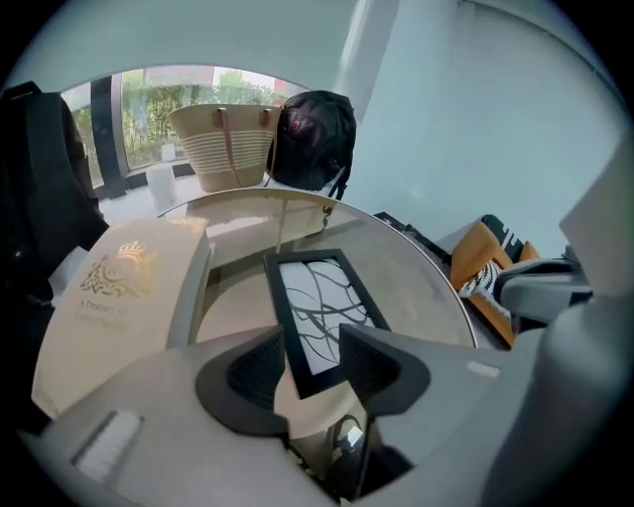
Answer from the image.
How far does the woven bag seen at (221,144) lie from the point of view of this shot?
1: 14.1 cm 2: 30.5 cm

2

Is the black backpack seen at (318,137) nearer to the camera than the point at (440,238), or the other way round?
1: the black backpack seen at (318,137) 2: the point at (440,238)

1

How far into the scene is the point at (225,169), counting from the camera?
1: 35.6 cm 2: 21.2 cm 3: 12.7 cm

1

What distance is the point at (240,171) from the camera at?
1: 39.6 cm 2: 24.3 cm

1

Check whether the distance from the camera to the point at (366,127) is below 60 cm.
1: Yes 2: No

2

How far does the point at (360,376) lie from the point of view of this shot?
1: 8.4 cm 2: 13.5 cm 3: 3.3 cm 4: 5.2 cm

1

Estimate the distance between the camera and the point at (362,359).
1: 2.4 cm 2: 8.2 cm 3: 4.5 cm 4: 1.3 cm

2

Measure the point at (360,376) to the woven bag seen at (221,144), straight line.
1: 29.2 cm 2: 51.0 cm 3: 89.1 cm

2

